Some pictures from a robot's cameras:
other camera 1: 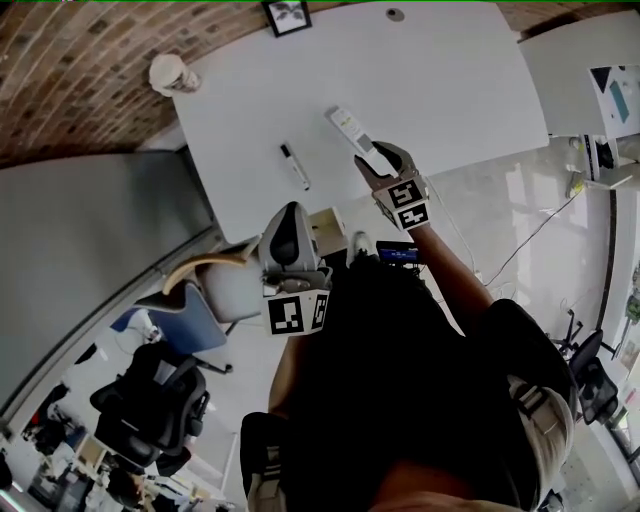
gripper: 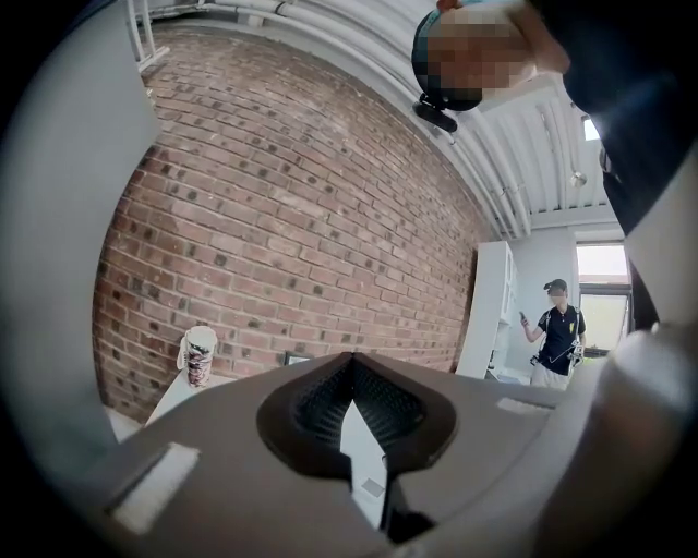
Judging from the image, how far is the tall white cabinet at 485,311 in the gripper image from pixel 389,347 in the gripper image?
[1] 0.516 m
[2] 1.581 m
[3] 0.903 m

[3]

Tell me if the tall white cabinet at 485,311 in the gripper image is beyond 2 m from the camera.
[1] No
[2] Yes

[1]

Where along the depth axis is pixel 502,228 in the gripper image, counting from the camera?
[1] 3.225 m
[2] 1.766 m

[2]

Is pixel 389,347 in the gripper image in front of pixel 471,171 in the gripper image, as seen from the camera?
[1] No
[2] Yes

[2]

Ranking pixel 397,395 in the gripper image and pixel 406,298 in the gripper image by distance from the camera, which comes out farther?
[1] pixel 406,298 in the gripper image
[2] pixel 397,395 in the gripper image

[1]

